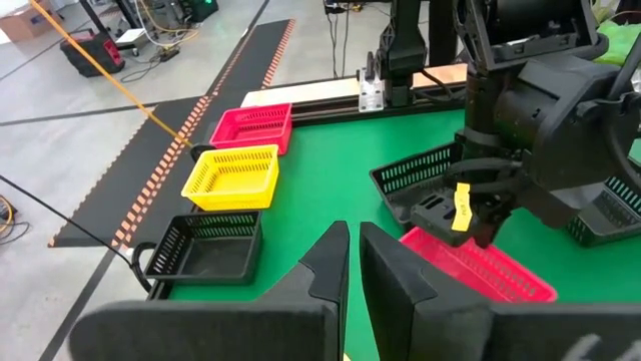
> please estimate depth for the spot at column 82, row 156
Roughly 252.9 cm.
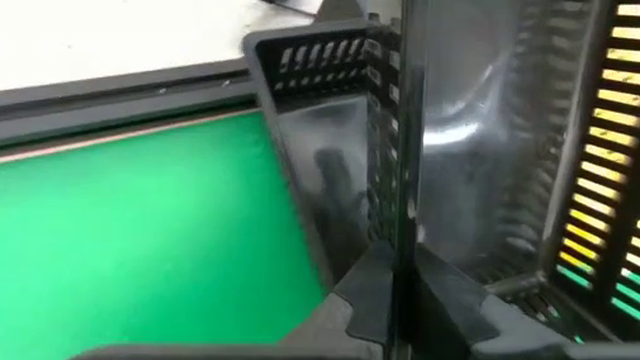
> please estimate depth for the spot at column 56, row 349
Roughly 16.0 cm.
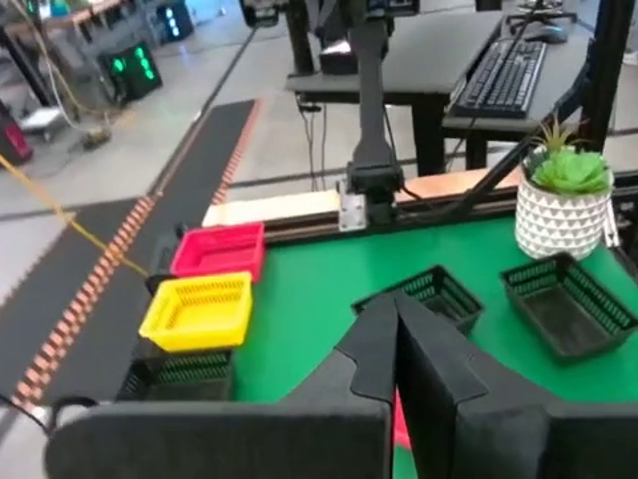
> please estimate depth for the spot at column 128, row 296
Roughly 219.2 cm.
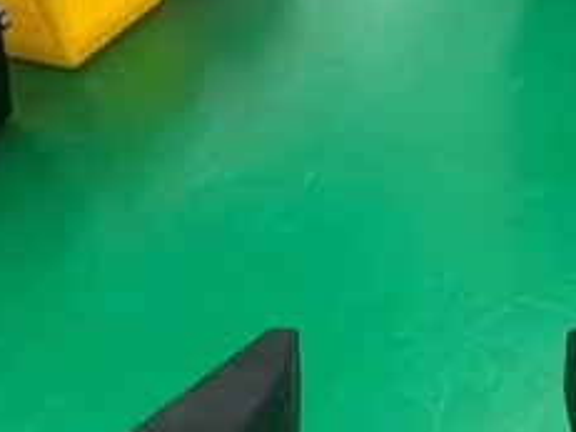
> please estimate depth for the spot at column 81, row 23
Roughly 47.3 cm.
